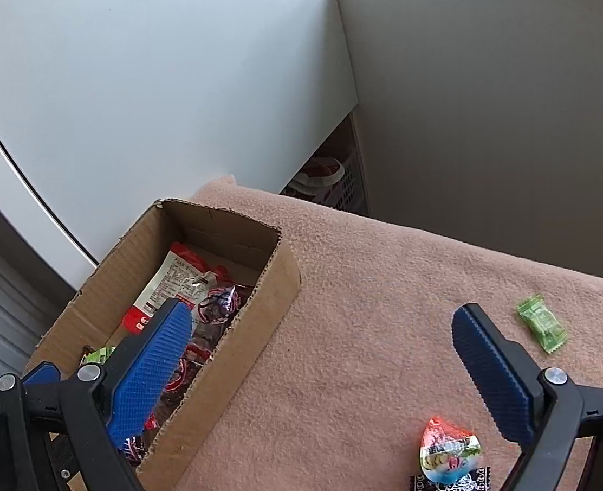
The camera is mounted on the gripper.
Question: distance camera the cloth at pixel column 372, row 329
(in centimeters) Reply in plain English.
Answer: The camera sees the cloth at pixel column 372, row 329 at a depth of 24.5 cm.

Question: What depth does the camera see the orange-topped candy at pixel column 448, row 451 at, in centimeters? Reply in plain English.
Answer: The distance between the lens and the orange-topped candy at pixel column 448, row 451 is 16.0 cm.

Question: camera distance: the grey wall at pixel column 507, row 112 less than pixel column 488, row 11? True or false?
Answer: False.

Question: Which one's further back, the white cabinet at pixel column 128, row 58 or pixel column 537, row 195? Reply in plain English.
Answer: Of the white cabinet at pixel column 128, row 58 and pixel column 537, row 195, the one farther from the camera is pixel column 537, row 195.

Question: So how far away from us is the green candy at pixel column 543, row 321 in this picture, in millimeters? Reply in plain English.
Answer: The green candy at pixel column 543, row 321 has a depth from the camera of 199 mm.

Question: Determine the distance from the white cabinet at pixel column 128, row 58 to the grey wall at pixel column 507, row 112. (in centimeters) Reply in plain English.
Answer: The distance separating the white cabinet at pixel column 128, row 58 and the grey wall at pixel column 507, row 112 is roughly 64.5 cm.

